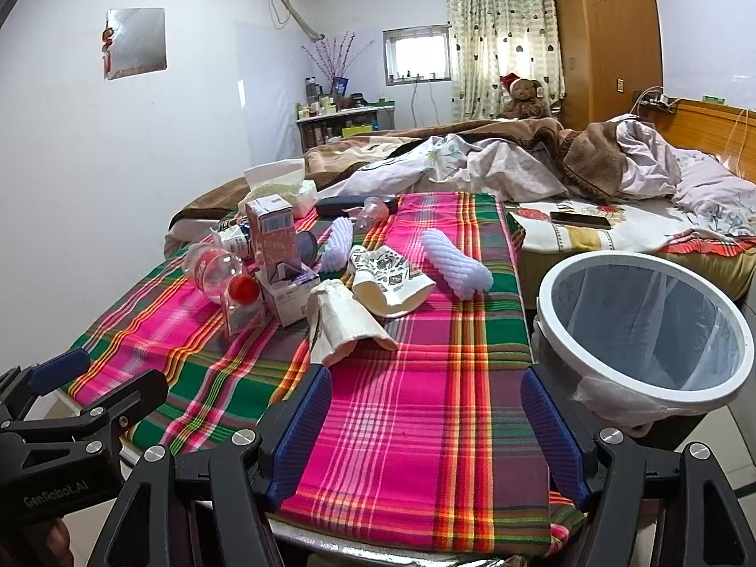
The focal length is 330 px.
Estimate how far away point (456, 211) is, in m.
0.529
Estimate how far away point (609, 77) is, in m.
1.506
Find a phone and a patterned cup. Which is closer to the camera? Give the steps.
Phone: pixel (582, 221), depth ≈ 75.6 cm
Patterned cup: pixel (391, 280), depth ≈ 32.7 cm
Comparison: 32.7 < 75.6
Closer to the camera: patterned cup
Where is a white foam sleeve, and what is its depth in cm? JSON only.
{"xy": [458, 264], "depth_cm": 31.3}
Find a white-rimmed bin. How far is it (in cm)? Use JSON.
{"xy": [646, 328], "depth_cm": 36.4}
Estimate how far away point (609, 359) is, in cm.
38.6
